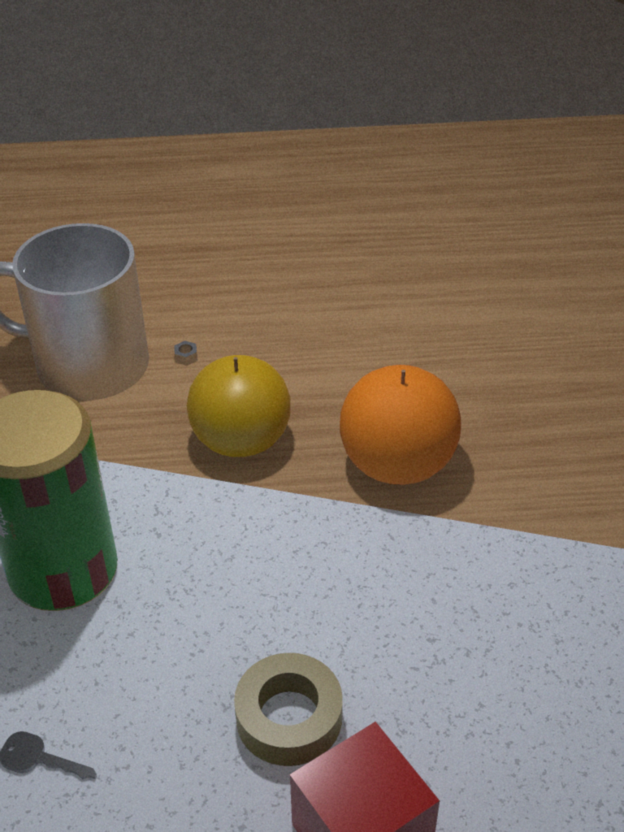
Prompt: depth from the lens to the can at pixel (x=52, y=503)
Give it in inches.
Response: approximately 23.7 in

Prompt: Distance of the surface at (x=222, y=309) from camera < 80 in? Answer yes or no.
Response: yes

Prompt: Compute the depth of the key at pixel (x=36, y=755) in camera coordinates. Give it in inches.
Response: approximately 23.6 in

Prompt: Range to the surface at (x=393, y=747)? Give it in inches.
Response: approximately 21.6 in

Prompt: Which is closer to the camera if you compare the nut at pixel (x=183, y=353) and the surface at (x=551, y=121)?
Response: the nut at pixel (x=183, y=353)

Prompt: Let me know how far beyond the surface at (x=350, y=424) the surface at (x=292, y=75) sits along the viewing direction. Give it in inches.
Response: approximately 93.5 in

